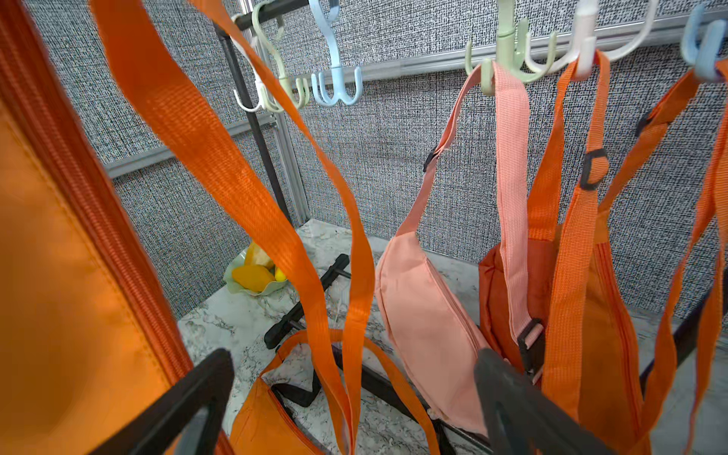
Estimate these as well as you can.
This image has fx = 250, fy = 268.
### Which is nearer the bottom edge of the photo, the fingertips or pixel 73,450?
Pixel 73,450.

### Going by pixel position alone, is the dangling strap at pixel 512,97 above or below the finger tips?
Above.

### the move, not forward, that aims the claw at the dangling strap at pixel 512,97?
Right by 0.130 m, up by 0.079 m.

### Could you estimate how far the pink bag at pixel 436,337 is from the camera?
~0.387 m.

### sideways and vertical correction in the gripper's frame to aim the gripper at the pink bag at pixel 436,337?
Right by 0.122 m, down by 0.232 m.

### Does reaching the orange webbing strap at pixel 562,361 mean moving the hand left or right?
Right.

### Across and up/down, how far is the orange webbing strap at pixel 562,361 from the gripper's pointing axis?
Right by 0.209 m, down by 0.145 m.

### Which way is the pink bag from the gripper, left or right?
Right.

